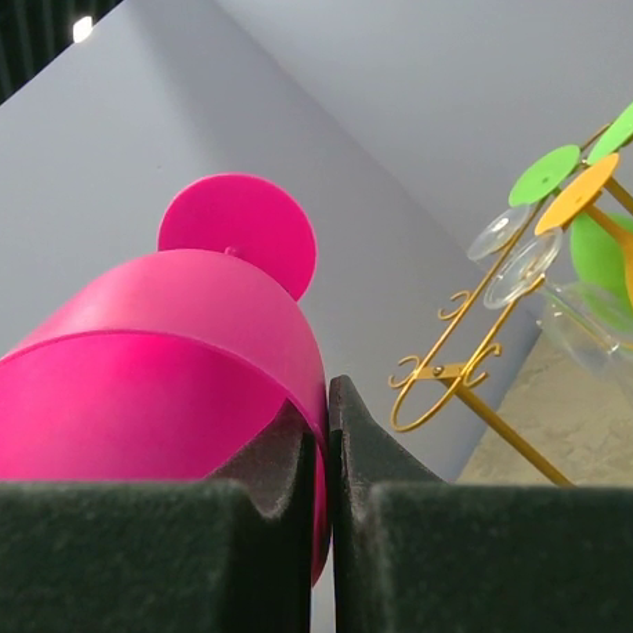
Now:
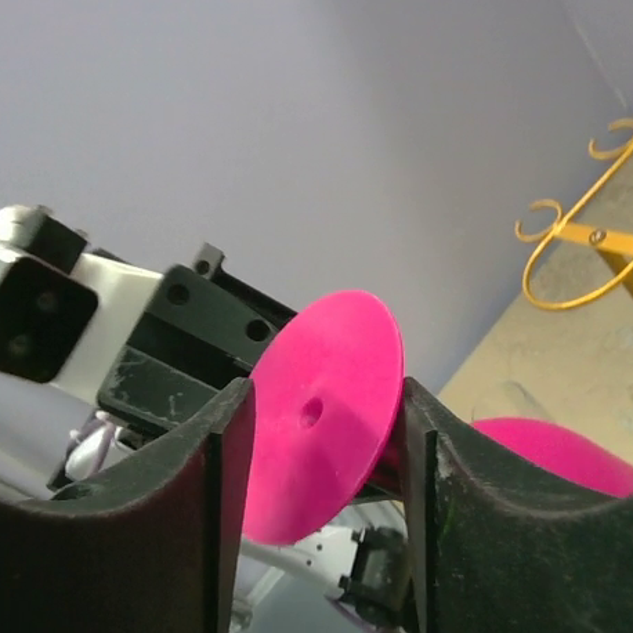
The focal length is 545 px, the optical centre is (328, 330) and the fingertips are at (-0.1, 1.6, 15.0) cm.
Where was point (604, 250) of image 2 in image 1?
[444, 379]
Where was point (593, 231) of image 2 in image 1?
[435, 367]
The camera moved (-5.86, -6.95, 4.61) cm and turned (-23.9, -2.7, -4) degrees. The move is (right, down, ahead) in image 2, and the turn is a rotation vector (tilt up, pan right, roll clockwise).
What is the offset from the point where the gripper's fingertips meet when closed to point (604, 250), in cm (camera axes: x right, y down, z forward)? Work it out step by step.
In image 1: (444, 379)
Lens distortion: small
With the camera's turn undone = (444, 379) rotated by (23.9, 2.7, 4) degrees = (482, 154)
Disparity in x = 482 - 604 = -122 px
Pixels from centre = 482 - 328 = 154 px
Depth = (focal length * move right - pixels from centre * move ahead) / disparity = (545 * (-5.86) - 154 * 4.61) / (-122) = (-3193.7 - 709.94) / (-122) = -3903.64 / (-122) = 32.0 cm
Right of the camera ~ 16.4 cm
Down from the camera ~ -4.8 cm
Offset = (right, down, depth) - fingertips = (16.4, -4.8, 32.0) - (-0.1, 1.6, 15.0) = (16.5, -6.4, 17.0) cm
Would the fingertips close on that exact spot? no
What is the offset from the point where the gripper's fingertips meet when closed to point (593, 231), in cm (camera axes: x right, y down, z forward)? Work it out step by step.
In image 1: (435, 367)
Lens distortion: small
With the camera's turn undone = (435, 367) rotated by (23.9, 2.7, 4) degrees = (475, 140)
Disparity in x = 475 - 593 = -118 px
Pixels from centre = 475 - 328 = 147 px
Depth = (focal length * move right - pixels from centre * move ahead) / disparity = (545 * (-5.86) - 147 * 4.61) / (-118) = (-3193.7 - 677.67) / (-118) = -3871.37 / (-118) = 32.8 cm
Right of the camera ~ 16.1 cm
Down from the camera ~ -6.0 cm
Offset = (right, down, depth) - fingertips = (16.1, -6.0, 32.8) - (-0.1, 1.6, 15.0) = (16.2, -7.6, 17.8) cm
Would the fingertips close on that exact spot? no
